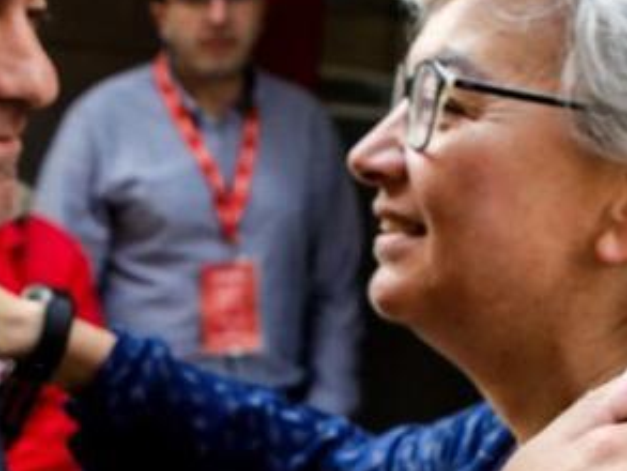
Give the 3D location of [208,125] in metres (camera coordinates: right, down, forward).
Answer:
(-0.26, -0.27, 4.90)

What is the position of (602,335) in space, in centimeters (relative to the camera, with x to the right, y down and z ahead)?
(26, 9, 185)

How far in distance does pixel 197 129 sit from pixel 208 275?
37 cm

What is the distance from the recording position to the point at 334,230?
5.04 metres

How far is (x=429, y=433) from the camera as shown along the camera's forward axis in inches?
89.7

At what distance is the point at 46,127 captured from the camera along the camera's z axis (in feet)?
17.1

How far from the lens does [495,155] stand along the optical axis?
184 cm

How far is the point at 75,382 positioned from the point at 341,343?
2734 millimetres

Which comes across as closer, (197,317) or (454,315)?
(454,315)

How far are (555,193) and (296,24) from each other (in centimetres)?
389

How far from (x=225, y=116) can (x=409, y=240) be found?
9.95 ft

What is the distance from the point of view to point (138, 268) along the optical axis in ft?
15.6

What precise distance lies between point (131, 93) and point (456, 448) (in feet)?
9.17

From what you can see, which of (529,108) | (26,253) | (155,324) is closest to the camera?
(529,108)

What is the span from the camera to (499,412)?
6.43 ft

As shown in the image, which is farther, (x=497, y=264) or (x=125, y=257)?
(x=125, y=257)

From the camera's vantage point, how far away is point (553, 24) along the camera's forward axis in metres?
1.84

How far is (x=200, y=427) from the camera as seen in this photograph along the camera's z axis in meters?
2.30

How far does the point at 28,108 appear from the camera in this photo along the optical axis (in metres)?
1.84

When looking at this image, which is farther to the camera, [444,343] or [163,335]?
[163,335]

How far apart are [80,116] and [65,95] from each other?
0.42 meters

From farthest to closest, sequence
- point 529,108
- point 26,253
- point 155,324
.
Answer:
point 155,324 > point 26,253 > point 529,108

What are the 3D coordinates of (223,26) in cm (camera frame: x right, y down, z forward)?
(-22, -51, 486)
